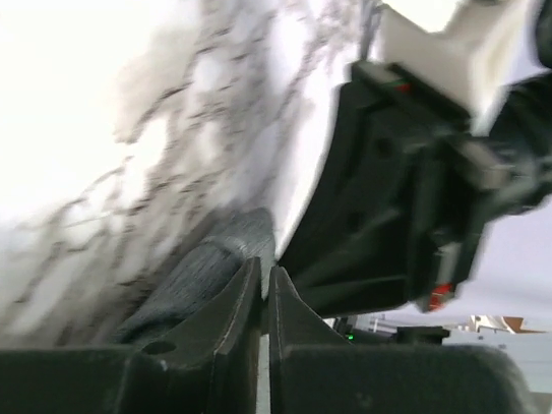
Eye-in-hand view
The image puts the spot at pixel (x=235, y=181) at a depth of 19.0 centimetres.
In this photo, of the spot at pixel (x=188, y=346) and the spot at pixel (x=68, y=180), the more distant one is the spot at pixel (x=68, y=180).
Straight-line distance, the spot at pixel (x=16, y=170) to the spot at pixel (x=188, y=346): 5.5 centimetres.
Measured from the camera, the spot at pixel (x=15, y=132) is 8.8 centimetres away.
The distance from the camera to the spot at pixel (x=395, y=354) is 3.3 centimetres.
